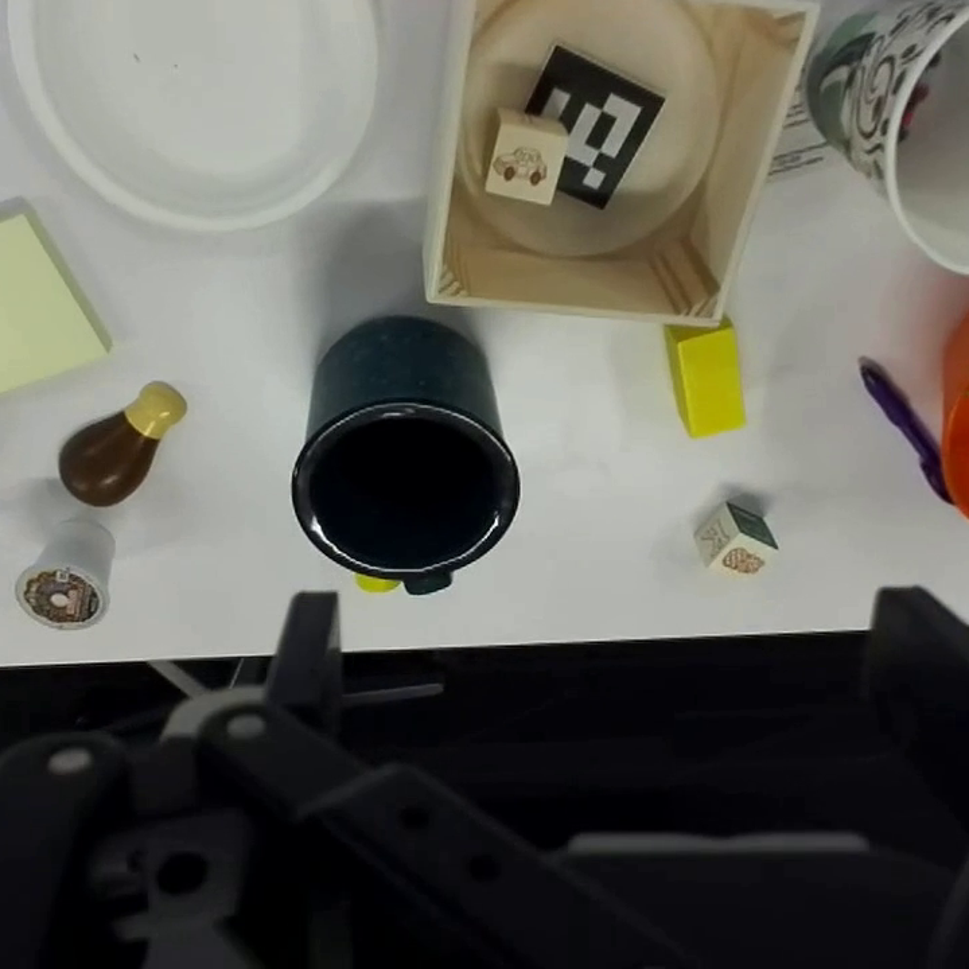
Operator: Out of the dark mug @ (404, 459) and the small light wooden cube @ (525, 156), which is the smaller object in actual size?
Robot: the small light wooden cube
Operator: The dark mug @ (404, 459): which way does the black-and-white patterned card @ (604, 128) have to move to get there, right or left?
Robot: left
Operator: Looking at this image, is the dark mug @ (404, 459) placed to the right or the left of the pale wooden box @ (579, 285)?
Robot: left
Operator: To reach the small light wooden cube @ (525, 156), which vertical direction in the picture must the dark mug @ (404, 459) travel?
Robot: up
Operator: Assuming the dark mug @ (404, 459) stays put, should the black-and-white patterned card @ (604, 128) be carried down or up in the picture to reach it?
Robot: down
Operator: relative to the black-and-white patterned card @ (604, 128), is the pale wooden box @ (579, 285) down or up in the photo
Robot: down
